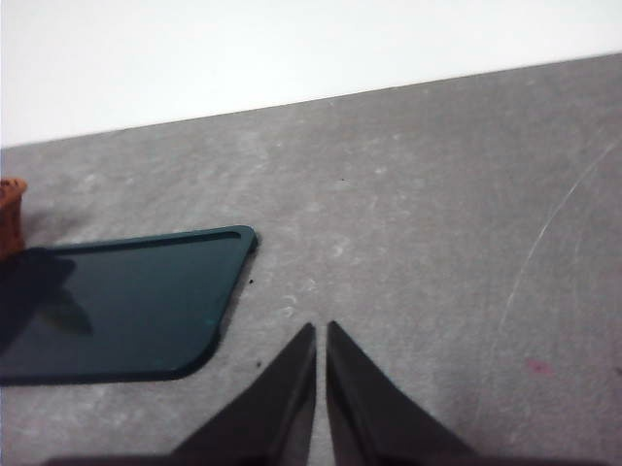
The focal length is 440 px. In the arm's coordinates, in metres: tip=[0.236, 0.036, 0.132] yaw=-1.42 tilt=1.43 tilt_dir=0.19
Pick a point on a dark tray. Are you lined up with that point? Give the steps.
Dark tray: at (117, 306)
Spot straight below the gripper: below the picture
Error right in the picture ≈ -0.189 m
Error up in the picture ≈ 0.179 m
Picture right, in the arm's axes = (cos(yaw), sin(yaw)) = (cos(-1.42), sin(-1.42)) = (0.150, -0.989)
Picture up, in the arm's axes = (-sin(yaw), cos(yaw)) = (0.989, 0.150)
Move = error right × picture right + error up × picture up = -0.189 × (0.150, -0.989) + 0.179 × (0.989, 0.150) = (0.149, 0.214) m
Target = tip + move = (0.236, 0.036) + (0.149, 0.214) = (0.385, 0.250) m
Distance to move = √(0.149² + 0.214²) = 0.261 m
Lined up (within 0.02 m)? 0.261 ≥ 0.02, so no
